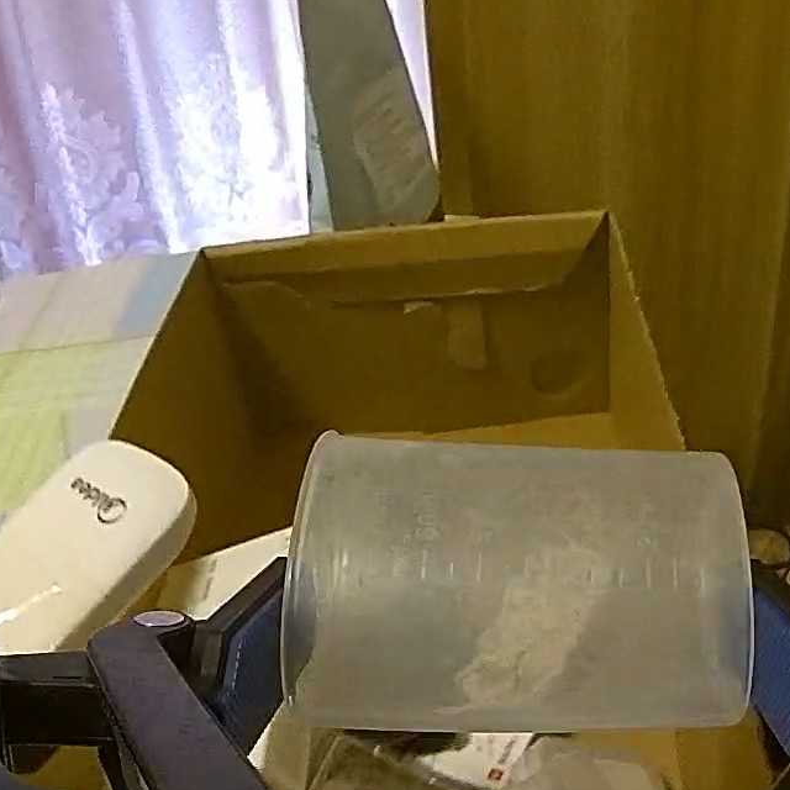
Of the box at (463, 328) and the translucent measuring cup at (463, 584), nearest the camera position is the translucent measuring cup.
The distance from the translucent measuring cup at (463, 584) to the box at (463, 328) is 0.36 m.
